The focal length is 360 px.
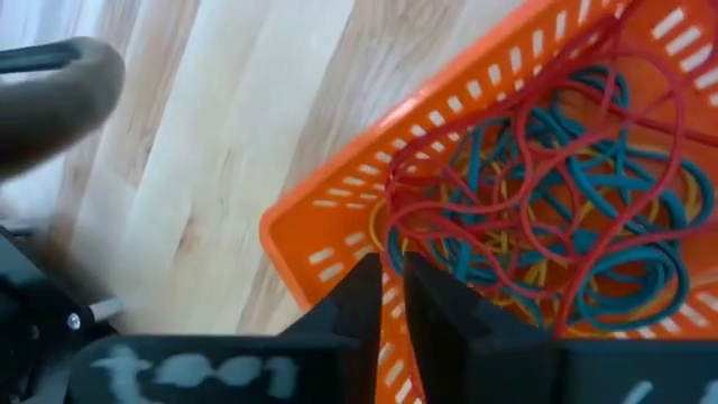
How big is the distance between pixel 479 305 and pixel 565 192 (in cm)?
8.2

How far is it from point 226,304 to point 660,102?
0.722 ft

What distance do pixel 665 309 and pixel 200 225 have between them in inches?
8.57

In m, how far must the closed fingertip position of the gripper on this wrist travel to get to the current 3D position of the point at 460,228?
0.041

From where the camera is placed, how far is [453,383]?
0.217ft

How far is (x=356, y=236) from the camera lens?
149 millimetres

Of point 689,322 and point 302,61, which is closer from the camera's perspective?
point 689,322

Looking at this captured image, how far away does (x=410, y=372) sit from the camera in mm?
137

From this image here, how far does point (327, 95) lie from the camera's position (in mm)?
174

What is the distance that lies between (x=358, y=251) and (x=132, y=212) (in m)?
0.169

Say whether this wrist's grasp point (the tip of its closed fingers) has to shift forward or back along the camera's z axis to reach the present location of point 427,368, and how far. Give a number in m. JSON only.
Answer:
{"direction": "back", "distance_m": 0.029}

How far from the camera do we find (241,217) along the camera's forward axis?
19.9cm

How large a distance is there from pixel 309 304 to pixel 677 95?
0.462ft

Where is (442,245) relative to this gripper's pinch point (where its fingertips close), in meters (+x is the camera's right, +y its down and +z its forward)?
(0.023, -0.003, 0.037)

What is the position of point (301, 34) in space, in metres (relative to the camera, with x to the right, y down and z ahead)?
(-0.029, -0.084, 0.176)

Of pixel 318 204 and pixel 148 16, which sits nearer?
pixel 318 204

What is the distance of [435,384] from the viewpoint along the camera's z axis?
76mm

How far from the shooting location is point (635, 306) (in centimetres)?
12.3

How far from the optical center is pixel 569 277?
0.129 meters

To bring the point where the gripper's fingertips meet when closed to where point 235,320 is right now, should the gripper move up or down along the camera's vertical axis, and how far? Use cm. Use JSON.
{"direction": "down", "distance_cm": 4.7}

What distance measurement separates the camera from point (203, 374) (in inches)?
1.40

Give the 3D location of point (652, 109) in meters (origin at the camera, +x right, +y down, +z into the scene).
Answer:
(0.099, -0.033, 0.122)

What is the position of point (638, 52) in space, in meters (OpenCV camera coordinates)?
(0.093, -0.052, 0.121)

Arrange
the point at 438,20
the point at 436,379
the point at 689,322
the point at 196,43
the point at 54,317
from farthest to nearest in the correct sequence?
the point at 54,317 > the point at 196,43 > the point at 438,20 > the point at 689,322 > the point at 436,379

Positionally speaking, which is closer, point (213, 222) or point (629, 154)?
point (629, 154)

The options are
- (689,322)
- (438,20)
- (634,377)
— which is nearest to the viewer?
(634,377)

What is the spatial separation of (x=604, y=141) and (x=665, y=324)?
0.219 feet
